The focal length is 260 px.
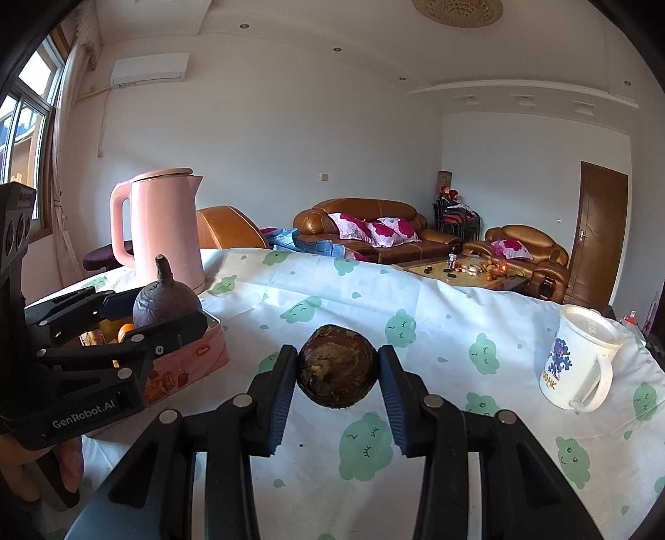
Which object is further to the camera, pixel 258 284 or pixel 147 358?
pixel 258 284

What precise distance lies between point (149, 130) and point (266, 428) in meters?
2.720

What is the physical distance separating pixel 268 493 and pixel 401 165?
159.43 inches

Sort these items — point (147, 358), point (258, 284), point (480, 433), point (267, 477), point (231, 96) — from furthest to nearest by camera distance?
point (231, 96)
point (258, 284)
point (267, 477)
point (147, 358)
point (480, 433)

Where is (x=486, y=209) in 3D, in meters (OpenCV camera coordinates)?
(2.488, -1.268, 3.566)

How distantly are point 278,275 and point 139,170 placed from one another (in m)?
2.343

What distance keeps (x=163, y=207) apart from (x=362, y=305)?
0.353 metres

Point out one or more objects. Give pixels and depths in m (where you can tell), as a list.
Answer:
- brown round fruit (338, 372): 0.104 m
- white mug (580, 359)

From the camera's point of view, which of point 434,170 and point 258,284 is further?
point 434,170

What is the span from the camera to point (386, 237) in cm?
264.6

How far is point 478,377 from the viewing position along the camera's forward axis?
0.247 m

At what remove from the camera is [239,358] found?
26.6cm

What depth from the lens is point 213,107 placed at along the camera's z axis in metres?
1.849

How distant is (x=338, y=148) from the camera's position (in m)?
2.838

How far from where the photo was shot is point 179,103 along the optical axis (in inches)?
63.94

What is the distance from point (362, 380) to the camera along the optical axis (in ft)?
0.345

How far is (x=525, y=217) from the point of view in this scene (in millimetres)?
3036

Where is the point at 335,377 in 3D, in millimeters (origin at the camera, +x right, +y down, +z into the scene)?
(0, 38, 102)
